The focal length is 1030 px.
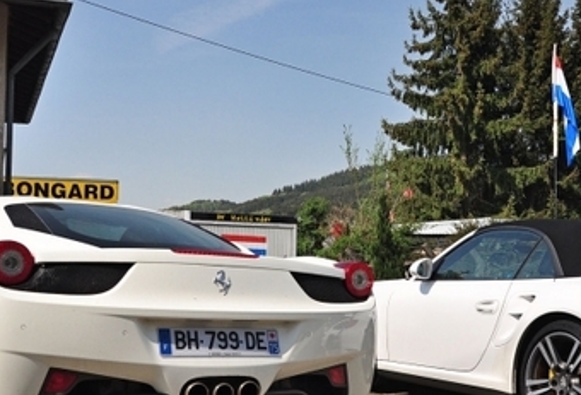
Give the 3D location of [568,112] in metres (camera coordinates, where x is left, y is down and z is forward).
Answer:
(-5.90, -1.83, 21.60)

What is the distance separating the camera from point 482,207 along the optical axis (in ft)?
115

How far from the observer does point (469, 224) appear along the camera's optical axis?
82.2ft

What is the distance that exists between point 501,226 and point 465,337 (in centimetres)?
81

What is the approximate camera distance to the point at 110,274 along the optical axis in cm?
425

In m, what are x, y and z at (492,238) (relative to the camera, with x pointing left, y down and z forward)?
(-1.32, 0.27, 6.63)

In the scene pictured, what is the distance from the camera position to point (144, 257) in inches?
170

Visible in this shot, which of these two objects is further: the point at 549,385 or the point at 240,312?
the point at 549,385

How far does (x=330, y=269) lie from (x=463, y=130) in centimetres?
3030

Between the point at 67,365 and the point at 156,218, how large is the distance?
1.52 metres

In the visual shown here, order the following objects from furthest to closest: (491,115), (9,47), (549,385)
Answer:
(491,115), (9,47), (549,385)

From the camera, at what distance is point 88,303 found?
4129 millimetres

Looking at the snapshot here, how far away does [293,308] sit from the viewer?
460 cm

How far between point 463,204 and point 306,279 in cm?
3112

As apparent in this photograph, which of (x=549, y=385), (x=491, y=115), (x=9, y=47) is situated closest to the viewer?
(x=549, y=385)

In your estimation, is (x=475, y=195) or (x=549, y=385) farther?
(x=475, y=195)

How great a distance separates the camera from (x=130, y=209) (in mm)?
5532

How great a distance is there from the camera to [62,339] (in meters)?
4.08

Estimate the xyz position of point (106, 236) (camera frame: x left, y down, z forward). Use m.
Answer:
(0.83, 0.18, 4.78)

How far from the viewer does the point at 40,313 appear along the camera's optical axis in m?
4.08

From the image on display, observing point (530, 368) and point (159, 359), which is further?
point (530, 368)

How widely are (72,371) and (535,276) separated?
306 cm

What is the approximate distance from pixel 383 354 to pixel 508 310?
1.26 m
